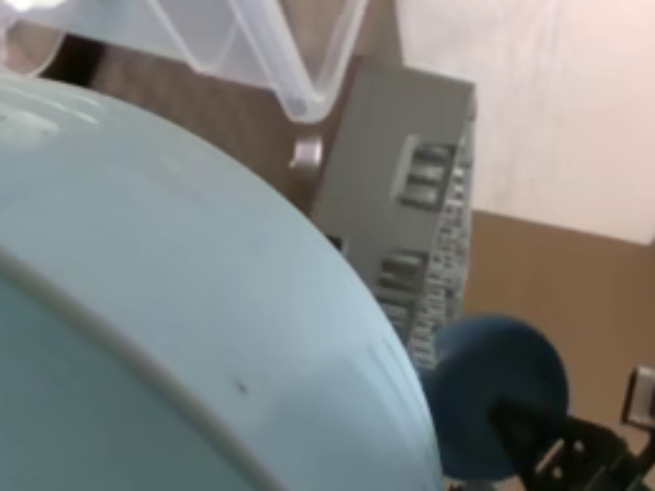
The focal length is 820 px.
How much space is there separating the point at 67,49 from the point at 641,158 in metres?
0.808

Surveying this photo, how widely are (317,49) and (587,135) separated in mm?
760

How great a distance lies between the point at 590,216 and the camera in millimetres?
1169

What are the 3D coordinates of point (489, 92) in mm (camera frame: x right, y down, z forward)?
(182, -170, 897)

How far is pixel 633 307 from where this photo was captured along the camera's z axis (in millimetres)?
1207

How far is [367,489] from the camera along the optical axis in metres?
0.071

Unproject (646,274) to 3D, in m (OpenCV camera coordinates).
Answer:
(0.493, 0.045, 1.221)

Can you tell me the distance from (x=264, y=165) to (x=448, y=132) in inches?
8.08

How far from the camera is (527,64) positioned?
81.8cm

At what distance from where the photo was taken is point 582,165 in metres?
1.015

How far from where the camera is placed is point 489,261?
123.4 cm

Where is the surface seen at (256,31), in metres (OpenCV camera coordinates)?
(-0.014, -0.046, 0.178)

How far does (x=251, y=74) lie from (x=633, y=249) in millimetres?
1138

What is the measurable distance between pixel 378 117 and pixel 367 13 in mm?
89

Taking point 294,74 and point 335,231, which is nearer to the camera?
point 294,74

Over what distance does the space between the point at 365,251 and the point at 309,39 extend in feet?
1.336

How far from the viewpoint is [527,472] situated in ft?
1.677

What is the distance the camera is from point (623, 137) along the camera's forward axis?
0.912 metres

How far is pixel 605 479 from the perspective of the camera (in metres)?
0.496
